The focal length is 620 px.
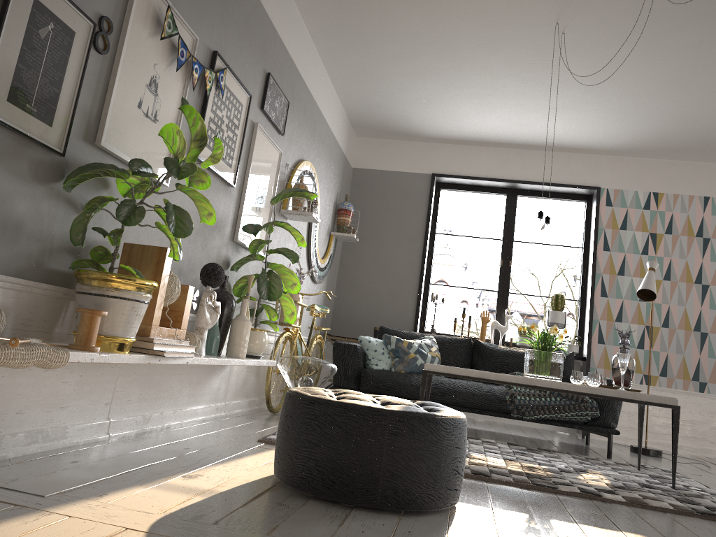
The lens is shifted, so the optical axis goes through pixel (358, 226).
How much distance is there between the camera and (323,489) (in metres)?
2.08

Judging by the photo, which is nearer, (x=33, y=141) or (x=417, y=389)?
(x=33, y=141)

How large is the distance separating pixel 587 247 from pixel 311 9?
404 centimetres

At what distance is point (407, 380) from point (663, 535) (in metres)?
2.79

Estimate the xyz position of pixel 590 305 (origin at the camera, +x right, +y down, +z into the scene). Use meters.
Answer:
(2.43, 0.82, 6.46)

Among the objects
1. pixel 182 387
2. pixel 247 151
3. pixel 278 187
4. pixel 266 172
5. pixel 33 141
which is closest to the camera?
pixel 33 141

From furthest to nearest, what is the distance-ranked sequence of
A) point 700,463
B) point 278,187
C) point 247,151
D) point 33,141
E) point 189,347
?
1. point 700,463
2. point 278,187
3. point 247,151
4. point 189,347
5. point 33,141

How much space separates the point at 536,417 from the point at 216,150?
3432mm

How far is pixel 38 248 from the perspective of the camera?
7.15ft

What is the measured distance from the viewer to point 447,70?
17.6 ft

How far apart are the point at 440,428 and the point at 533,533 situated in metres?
0.45

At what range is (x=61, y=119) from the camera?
2196 millimetres

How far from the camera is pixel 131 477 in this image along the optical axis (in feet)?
6.79

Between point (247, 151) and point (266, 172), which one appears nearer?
point (247, 151)

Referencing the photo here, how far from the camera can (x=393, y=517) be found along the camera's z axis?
2.03 meters

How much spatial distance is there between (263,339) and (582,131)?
4110 millimetres

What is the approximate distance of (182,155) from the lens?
2.45 m

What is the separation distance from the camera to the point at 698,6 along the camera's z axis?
13.2ft

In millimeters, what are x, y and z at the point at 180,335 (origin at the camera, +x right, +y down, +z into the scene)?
(-788, 488, 2750)

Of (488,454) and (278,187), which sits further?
(278,187)

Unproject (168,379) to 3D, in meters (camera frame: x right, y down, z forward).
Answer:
(-0.99, 0.80, 3.23)

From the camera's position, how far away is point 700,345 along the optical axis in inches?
245

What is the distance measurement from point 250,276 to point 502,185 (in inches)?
162
